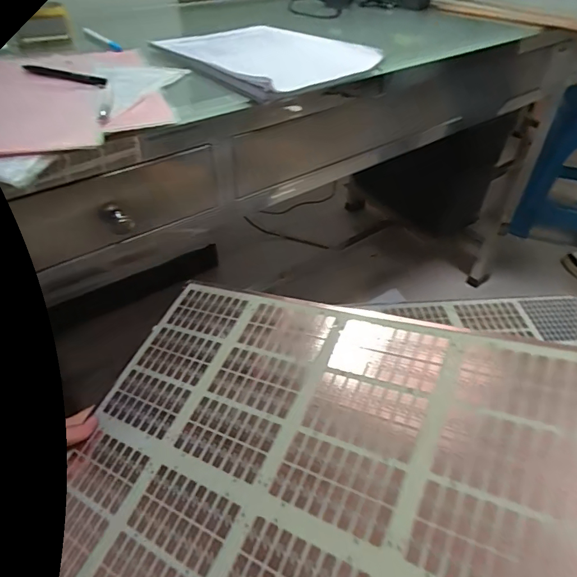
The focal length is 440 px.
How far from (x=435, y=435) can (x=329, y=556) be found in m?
0.113

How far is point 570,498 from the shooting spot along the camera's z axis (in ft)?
0.879

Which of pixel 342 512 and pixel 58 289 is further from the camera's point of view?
pixel 58 289

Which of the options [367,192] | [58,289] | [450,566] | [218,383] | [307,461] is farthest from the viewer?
[367,192]

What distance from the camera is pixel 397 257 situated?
1.439m

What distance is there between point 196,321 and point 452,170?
1296mm

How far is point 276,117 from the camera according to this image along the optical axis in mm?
547

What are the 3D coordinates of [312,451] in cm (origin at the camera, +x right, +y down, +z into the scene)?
(1.9, 13.1, 35.1)

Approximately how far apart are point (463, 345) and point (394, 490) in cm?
13.1

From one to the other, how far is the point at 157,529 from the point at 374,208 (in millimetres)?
1446

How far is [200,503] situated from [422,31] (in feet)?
3.345

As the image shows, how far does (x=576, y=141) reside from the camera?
1403 mm

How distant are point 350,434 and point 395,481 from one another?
5.0 cm

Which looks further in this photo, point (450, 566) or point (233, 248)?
point (233, 248)

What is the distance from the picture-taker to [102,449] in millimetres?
428

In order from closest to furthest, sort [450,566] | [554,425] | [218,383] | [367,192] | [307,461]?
[450,566] → [554,425] → [307,461] → [218,383] → [367,192]

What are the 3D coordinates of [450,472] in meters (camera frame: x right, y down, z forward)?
(0.114, 0.129, 0.306)

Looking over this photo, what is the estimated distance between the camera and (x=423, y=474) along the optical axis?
311mm

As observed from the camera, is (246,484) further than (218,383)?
No

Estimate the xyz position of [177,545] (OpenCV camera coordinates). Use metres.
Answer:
(-0.086, 0.200, 0.340)

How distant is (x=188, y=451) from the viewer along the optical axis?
393 mm

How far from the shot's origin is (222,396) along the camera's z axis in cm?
42.0

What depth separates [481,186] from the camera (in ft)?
4.851
